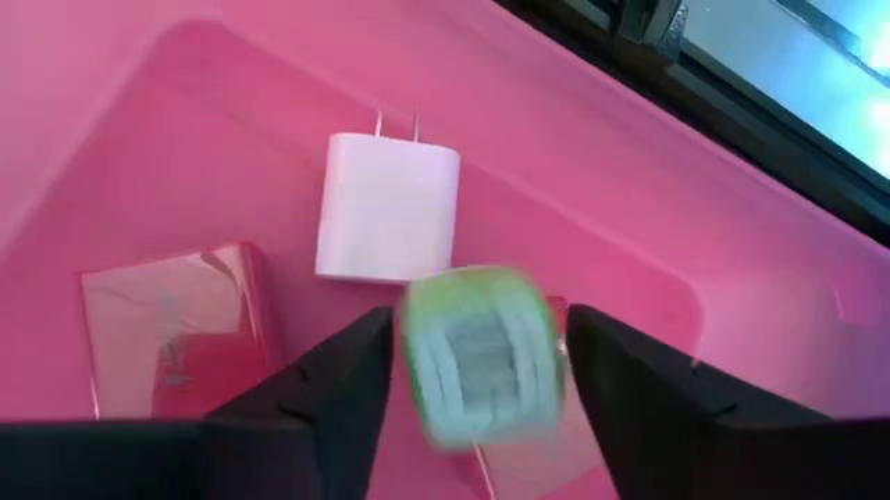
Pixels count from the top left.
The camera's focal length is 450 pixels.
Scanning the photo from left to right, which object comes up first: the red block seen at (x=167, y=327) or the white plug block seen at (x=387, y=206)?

the red block

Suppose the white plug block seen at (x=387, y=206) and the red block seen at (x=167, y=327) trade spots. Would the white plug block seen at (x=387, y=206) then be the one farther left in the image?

yes

